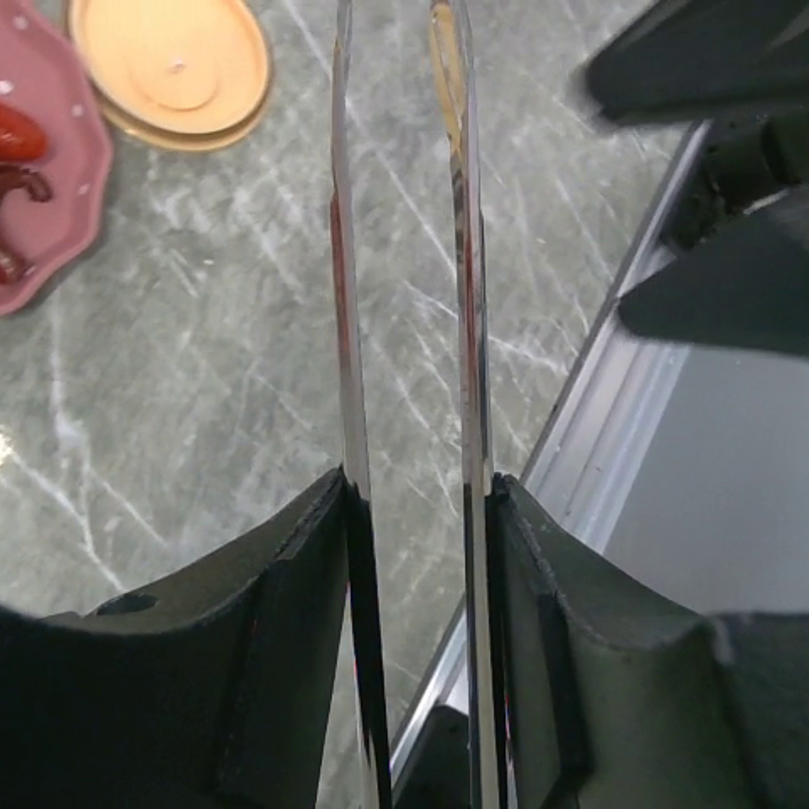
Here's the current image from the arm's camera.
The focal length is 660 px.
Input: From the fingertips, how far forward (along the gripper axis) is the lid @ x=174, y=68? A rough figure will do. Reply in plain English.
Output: The lid @ x=174, y=68 is 30 centimeters ahead.
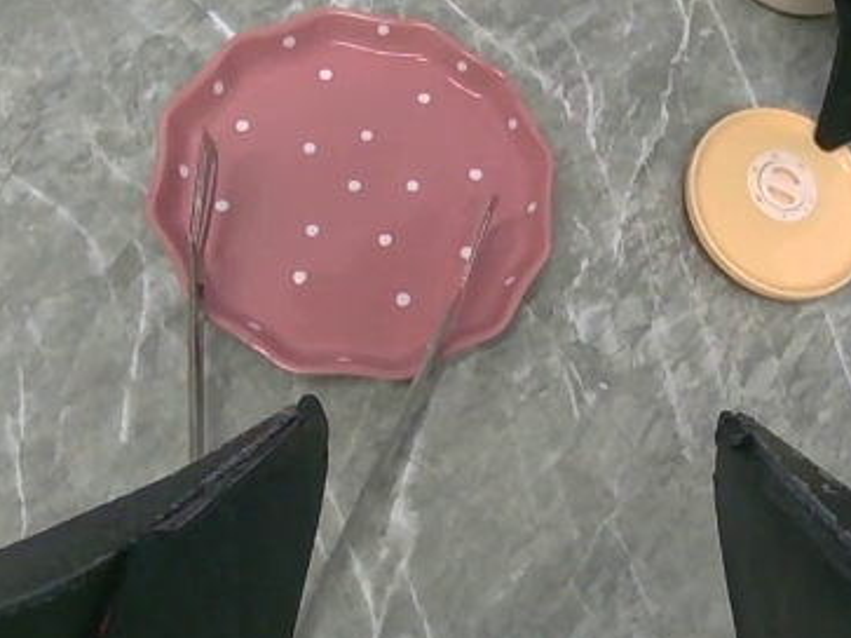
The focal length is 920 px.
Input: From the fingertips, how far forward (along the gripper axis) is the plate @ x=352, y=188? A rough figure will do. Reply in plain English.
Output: The plate @ x=352, y=188 is 26 centimeters ahead.
